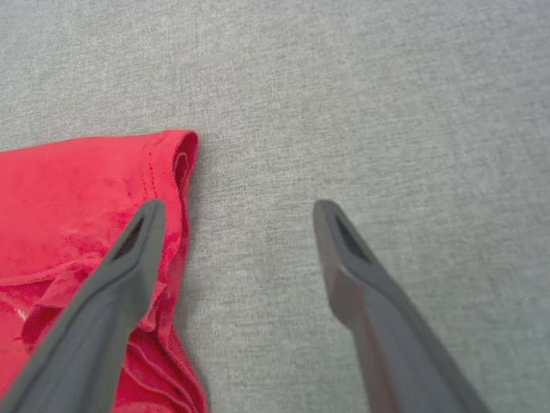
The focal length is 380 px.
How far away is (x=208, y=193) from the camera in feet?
0.568

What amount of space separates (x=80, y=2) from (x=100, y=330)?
0.256 meters

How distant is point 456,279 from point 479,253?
0.013 metres

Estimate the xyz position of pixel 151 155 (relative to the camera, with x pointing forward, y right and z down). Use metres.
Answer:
(0.169, -0.058, -0.024)

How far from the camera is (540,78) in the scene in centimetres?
16.2

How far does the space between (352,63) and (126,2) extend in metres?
0.152

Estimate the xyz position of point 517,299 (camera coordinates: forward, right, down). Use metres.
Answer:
(0.144, 0.087, 0.033)

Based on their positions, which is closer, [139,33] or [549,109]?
[549,109]

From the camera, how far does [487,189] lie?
15.4cm

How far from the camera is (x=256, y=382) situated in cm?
15.3

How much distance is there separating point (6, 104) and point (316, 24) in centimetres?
19.7

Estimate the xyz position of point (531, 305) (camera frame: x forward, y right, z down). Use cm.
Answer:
(14.2, 9.1, 3.5)

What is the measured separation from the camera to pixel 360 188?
16.2 cm

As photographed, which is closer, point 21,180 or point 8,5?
point 21,180

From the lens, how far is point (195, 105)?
0.613ft

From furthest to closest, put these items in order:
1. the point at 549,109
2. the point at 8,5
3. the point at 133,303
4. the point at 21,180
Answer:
the point at 8,5
the point at 21,180
the point at 549,109
the point at 133,303

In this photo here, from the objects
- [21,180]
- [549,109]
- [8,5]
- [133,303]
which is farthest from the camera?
[8,5]

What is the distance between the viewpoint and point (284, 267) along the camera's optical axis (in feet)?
0.524

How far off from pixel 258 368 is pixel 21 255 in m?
0.132

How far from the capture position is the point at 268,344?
155 millimetres

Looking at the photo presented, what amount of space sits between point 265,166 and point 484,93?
97 mm

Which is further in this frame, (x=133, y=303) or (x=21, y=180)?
(x=21, y=180)

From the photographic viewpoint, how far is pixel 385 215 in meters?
0.158
